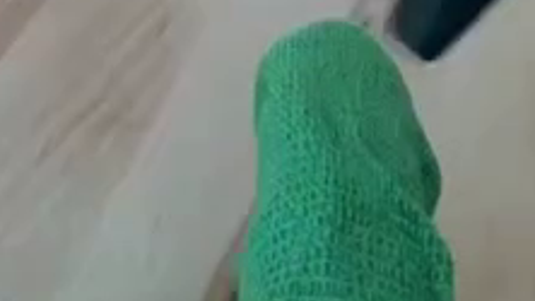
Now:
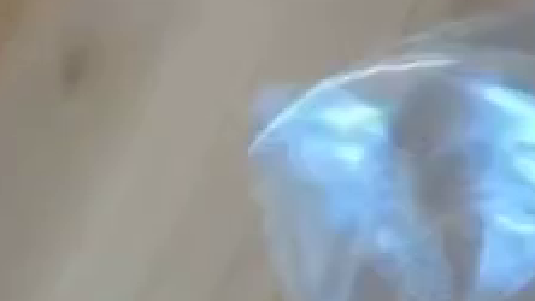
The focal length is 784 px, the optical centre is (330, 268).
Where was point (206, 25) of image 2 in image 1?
out of view
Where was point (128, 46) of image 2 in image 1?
out of view
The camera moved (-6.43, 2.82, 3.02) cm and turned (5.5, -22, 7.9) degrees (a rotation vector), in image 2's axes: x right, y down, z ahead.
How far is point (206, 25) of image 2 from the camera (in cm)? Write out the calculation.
Same point in image 1: out of view, so can't triangulate
Depth by eye ≈ 21.9 cm
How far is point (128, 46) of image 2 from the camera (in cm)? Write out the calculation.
Same point in image 1: out of view, so can't triangulate
Depth by eye ≈ 21.5 cm
